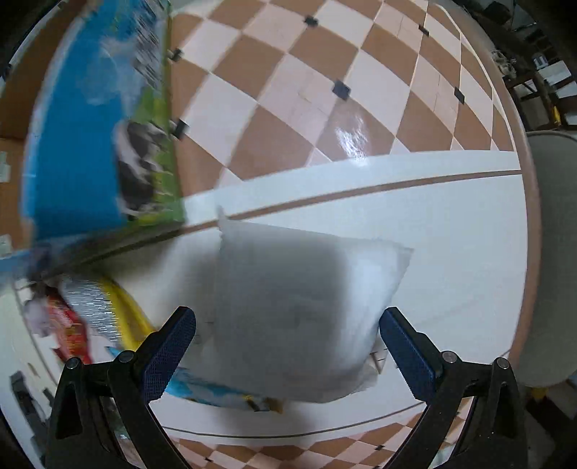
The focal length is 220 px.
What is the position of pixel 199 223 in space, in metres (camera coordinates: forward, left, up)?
(0.171, 0.073, 0.016)

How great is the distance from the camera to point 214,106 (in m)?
0.16

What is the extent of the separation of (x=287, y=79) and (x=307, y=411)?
33.4 centimetres

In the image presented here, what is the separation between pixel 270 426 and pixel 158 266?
229mm

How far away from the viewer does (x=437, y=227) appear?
0.17 m

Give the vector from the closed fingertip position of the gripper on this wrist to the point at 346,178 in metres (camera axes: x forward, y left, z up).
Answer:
(0.034, -0.042, 0.086)

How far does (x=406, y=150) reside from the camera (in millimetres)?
157

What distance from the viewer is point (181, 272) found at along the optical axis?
0.18 meters

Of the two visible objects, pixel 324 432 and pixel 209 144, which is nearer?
pixel 209 144

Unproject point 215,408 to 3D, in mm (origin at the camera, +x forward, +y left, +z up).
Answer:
(203, 91, -201)

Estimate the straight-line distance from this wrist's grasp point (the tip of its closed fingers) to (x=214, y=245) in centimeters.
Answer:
8.4

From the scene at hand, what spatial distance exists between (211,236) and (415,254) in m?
0.17

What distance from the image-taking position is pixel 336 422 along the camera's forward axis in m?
0.20

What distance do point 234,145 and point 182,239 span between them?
8.8 cm

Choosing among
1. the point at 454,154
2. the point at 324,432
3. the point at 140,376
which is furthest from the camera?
the point at 324,432

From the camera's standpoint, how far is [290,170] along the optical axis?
0.537 feet

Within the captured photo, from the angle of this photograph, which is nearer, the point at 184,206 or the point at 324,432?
the point at 184,206

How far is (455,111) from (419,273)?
0.17 metres

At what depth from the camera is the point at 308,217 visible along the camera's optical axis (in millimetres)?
168

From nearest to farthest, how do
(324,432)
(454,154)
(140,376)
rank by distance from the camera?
(140,376), (454,154), (324,432)

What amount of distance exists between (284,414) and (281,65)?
1.173 ft

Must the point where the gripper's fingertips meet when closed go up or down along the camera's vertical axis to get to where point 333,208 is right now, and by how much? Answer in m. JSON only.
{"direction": "up", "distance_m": 0.063}

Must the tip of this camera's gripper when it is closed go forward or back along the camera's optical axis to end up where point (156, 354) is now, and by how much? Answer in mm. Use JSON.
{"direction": "back", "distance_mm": 64}

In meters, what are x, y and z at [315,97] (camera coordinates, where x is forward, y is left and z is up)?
(0.154, -0.021, 0.119)

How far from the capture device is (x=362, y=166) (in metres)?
0.16

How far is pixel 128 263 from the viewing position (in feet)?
0.57
